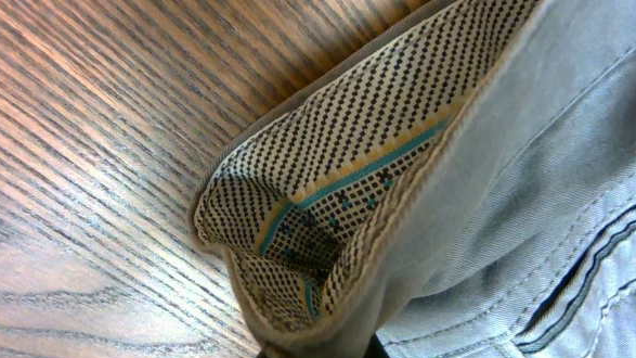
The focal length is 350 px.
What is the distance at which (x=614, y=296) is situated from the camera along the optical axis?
0.122 metres

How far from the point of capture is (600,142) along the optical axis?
10.1 centimetres

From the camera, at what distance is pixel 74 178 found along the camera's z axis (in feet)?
0.286

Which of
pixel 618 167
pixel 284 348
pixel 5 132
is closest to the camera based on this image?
pixel 284 348

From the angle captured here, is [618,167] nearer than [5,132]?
No

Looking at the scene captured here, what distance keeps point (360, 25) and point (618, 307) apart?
0.448ft

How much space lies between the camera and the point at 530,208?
106 millimetres

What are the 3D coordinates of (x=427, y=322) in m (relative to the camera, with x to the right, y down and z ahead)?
(0.036, 0.048, 0.116)

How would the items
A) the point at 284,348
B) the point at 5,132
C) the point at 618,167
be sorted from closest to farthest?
the point at 284,348 < the point at 5,132 < the point at 618,167

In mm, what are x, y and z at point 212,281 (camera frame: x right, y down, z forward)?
(-30, 29, 101)

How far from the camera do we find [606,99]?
98mm

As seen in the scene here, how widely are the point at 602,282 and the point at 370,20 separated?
4.71 inches

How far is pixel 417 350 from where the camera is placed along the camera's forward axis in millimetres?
119

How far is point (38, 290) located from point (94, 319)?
16 mm

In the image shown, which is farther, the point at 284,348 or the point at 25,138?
the point at 25,138

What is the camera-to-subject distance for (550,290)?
0.117 meters

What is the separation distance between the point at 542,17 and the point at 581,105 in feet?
0.105

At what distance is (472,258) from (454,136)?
0.046 meters

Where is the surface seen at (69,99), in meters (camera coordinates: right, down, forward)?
(-0.057, -0.018, 0.081)

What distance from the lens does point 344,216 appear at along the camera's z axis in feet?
0.307

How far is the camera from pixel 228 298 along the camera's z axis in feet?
0.339

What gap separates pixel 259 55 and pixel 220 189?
0.111 feet

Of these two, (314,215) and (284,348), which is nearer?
(284,348)
